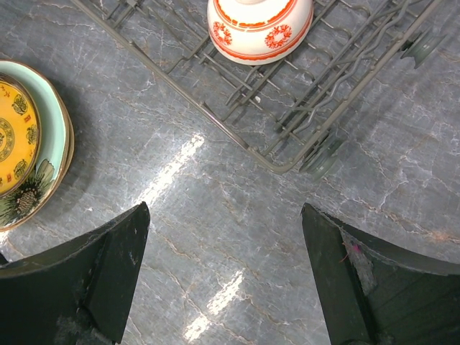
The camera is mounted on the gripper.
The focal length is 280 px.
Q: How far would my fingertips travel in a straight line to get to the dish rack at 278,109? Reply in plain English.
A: The distance from the fingertips to the dish rack is 191 millimetres.
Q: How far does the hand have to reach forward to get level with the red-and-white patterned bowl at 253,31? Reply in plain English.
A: Measured along the approach axis, the fingertips are short of the red-and-white patterned bowl by 194 millimetres.
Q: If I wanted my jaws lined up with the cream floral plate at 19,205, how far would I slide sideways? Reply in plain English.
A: The lateral move that lines the hand up with the cream floral plate at 19,205 is 238 millimetres left.
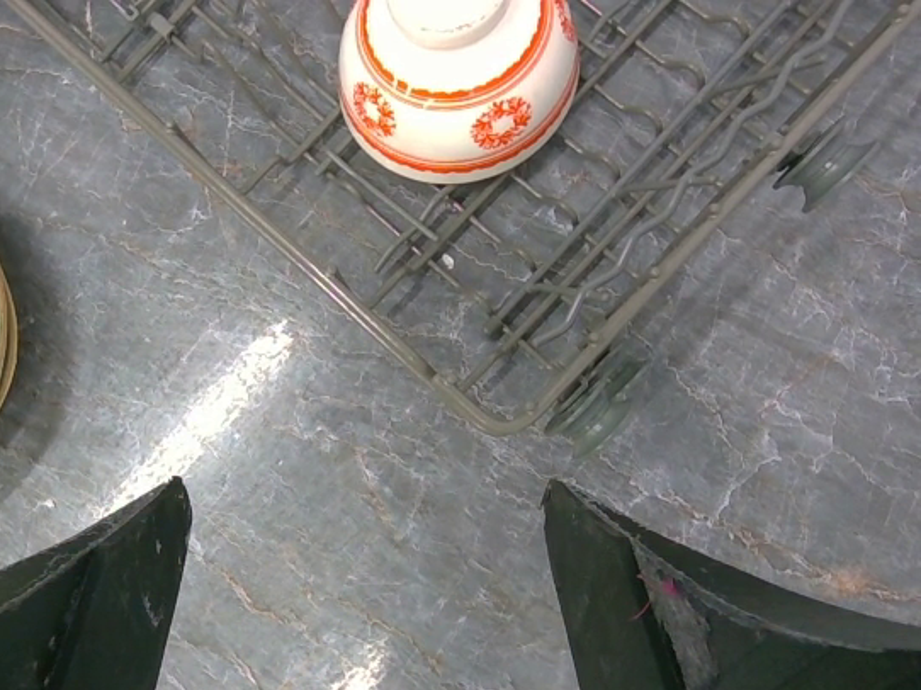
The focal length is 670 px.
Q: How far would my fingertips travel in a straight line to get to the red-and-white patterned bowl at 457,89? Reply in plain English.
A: The distance from the fingertips to the red-and-white patterned bowl is 199 millimetres.
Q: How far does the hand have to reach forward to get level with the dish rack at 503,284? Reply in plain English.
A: Measured along the approach axis, the fingertips are short of the dish rack by 172 millimetres.
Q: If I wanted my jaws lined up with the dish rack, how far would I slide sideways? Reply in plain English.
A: The lateral move that lines the hand up with the dish rack is 65 millimetres right.
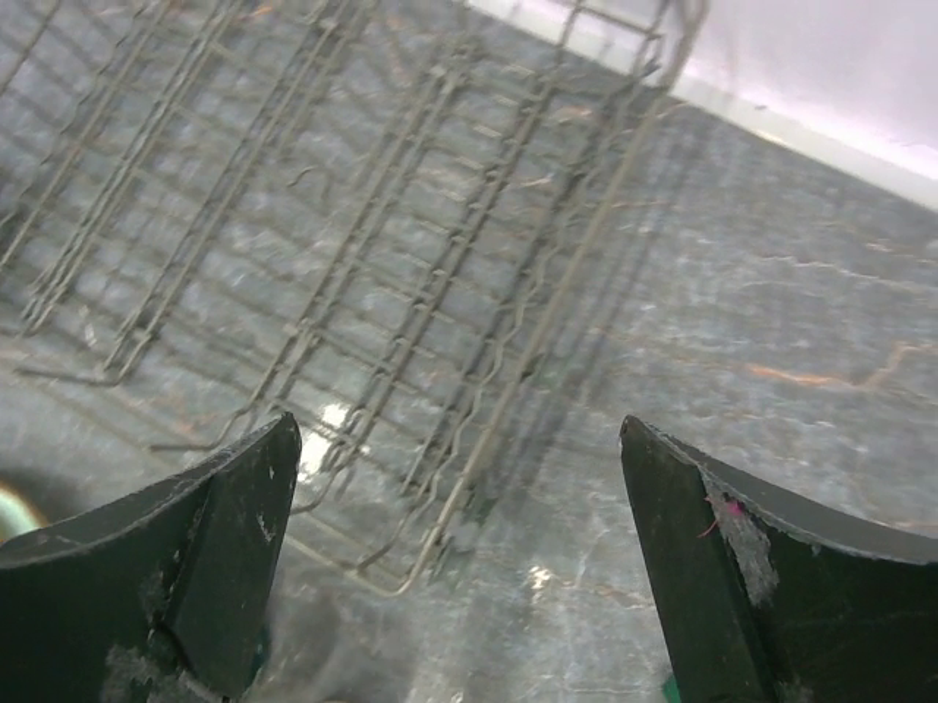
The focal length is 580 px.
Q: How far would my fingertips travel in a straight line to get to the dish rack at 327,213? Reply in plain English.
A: The distance from the fingertips to the dish rack is 339 millimetres.
